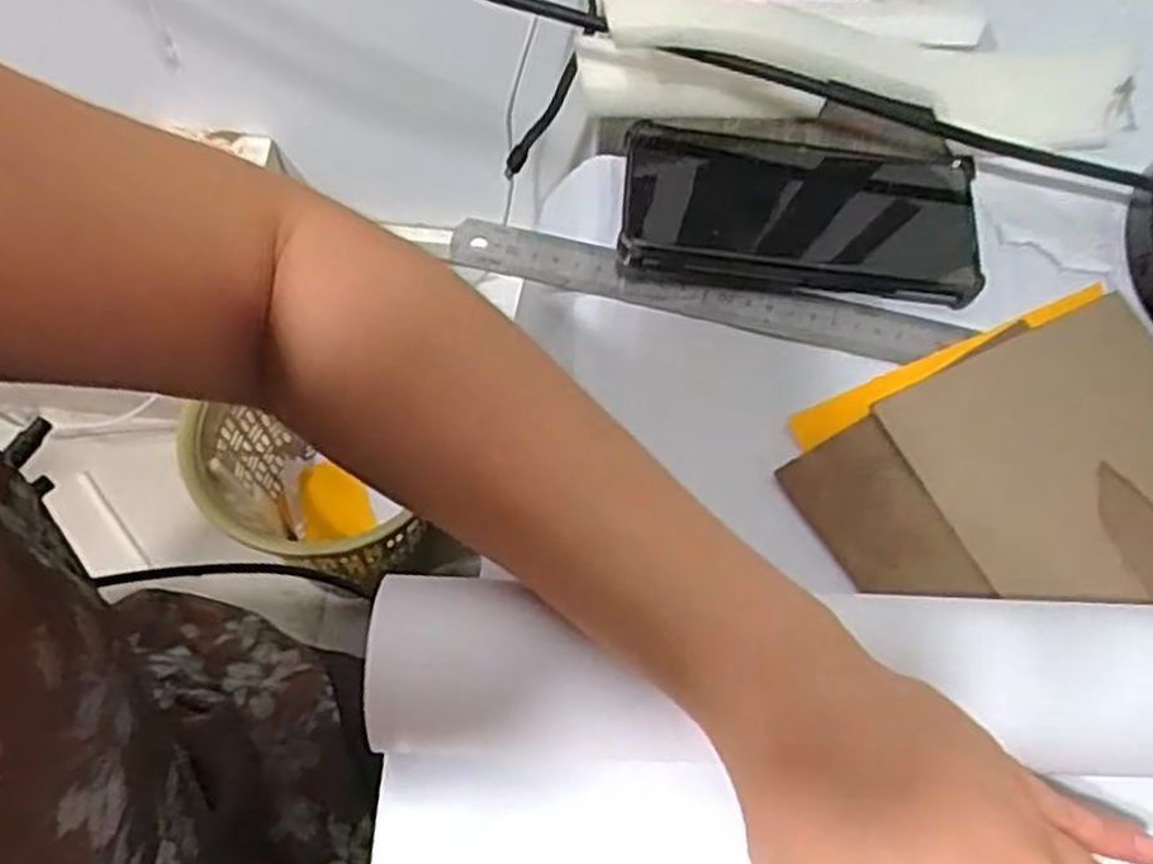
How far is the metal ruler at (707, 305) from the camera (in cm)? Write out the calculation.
Endpoints: (450, 238), (941, 348)
Physical size: about 23.0 cm
Apparent size = sqrt((941 - 450)^2 + (348 - 238)^2) = 503 px
Focal length: about 910 px
Depth = focal length * physical size / apparent size = 910 * 23.0 / 503 = 41.6 cm
